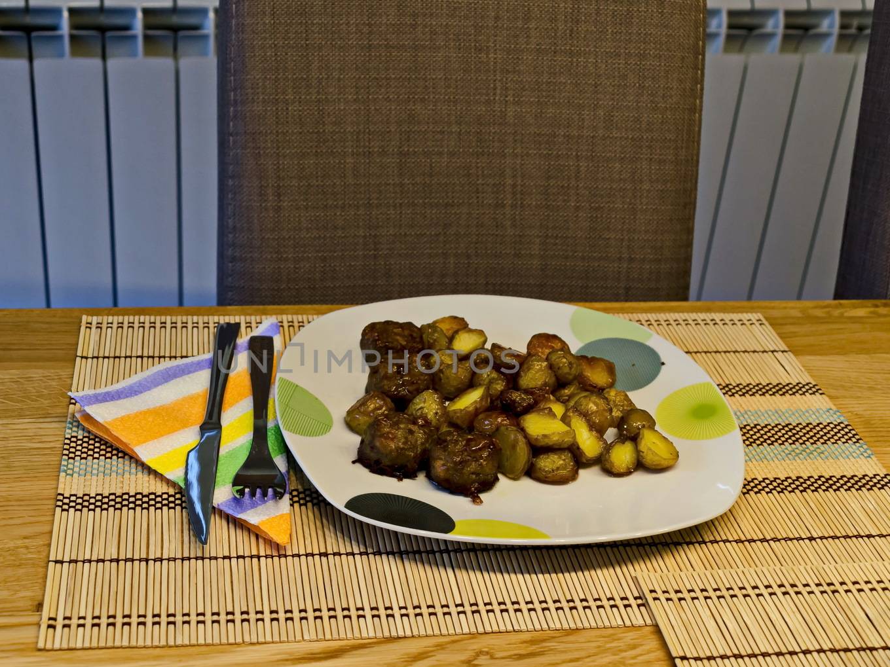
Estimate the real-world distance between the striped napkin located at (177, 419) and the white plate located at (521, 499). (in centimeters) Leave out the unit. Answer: 22
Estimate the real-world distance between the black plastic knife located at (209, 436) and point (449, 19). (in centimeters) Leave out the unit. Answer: 43
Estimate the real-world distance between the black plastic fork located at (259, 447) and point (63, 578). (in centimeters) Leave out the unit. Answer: 15
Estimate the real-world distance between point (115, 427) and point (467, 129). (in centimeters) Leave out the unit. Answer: 43
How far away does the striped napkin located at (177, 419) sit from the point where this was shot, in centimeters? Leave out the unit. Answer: 90
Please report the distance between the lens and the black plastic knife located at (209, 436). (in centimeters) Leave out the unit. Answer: 87
